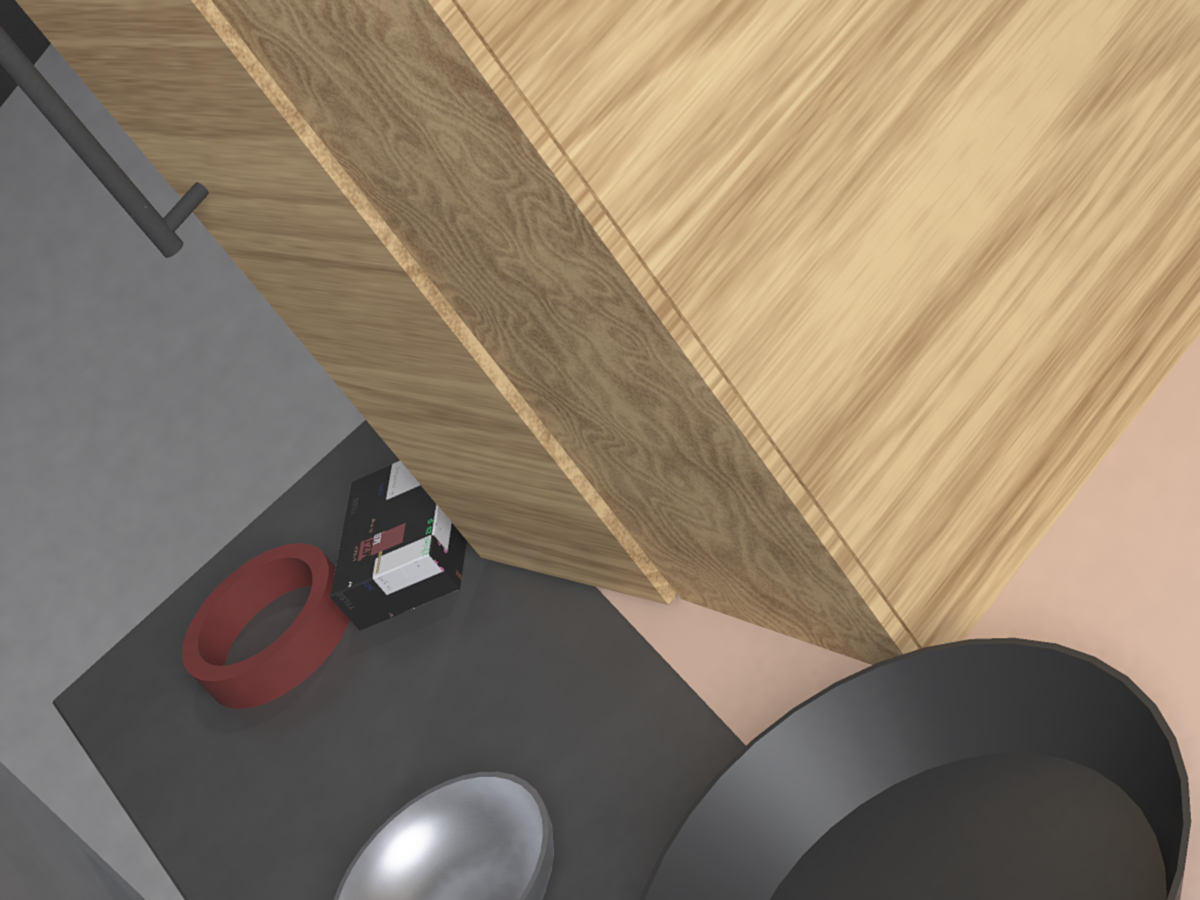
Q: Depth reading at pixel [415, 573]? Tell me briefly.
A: Somewhere near 54.5 inches.
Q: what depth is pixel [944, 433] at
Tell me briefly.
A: Approximately 44.2 inches.
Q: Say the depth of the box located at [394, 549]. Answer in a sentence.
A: I'd say 54.9 inches.
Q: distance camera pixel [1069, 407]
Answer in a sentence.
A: It's roughly 45.9 inches from the lens.
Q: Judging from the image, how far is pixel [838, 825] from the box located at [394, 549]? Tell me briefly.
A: 14.6 inches or so.
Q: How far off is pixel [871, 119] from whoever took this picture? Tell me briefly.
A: Around 42.1 inches.
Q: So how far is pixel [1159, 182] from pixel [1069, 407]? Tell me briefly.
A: About 4.3 inches, straight-line.
